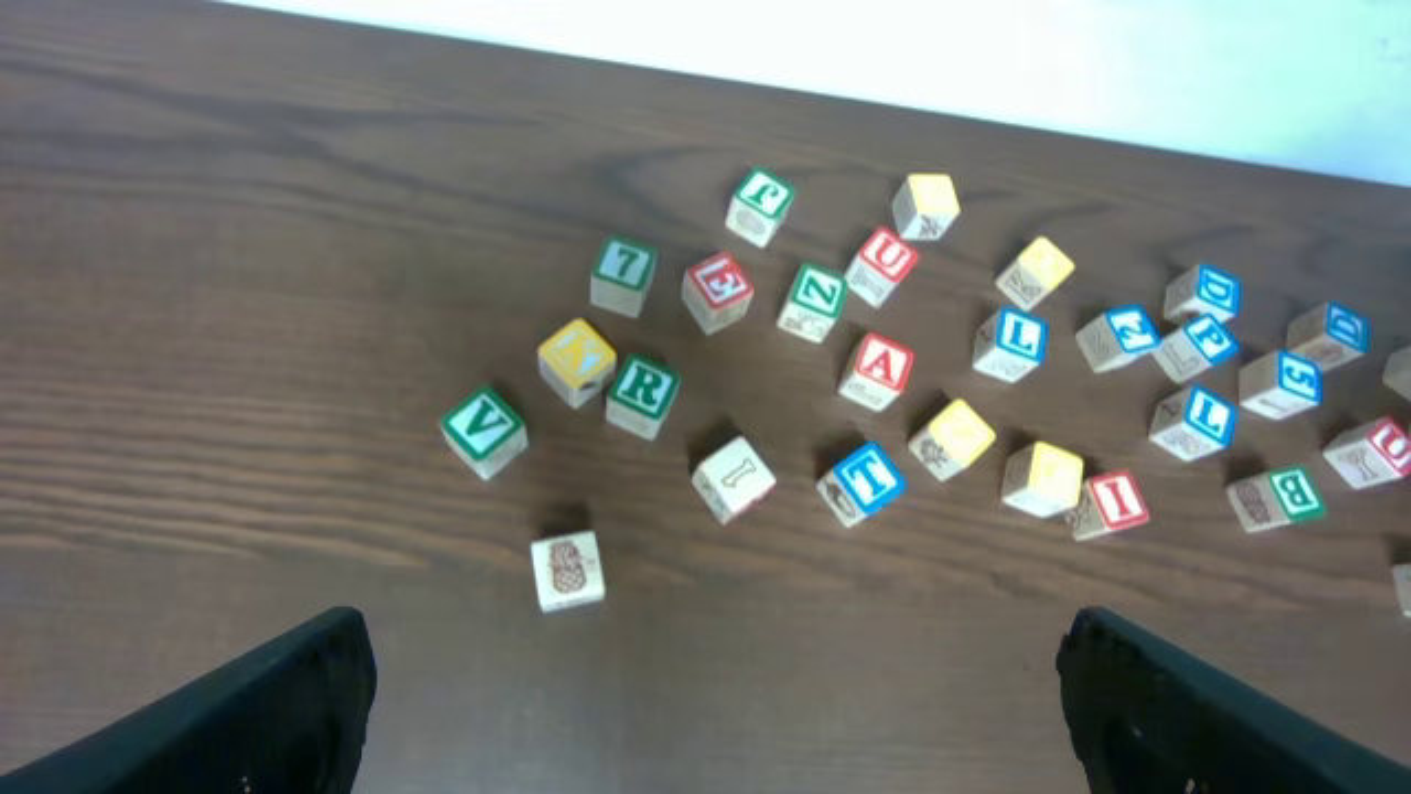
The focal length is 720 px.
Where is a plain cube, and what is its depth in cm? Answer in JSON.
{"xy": [569, 585], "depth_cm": 32.9}
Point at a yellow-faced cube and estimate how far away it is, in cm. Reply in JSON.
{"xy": [576, 353], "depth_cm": 37.4}
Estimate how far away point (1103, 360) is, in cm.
45.6
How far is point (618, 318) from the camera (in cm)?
42.0
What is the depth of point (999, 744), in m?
0.365
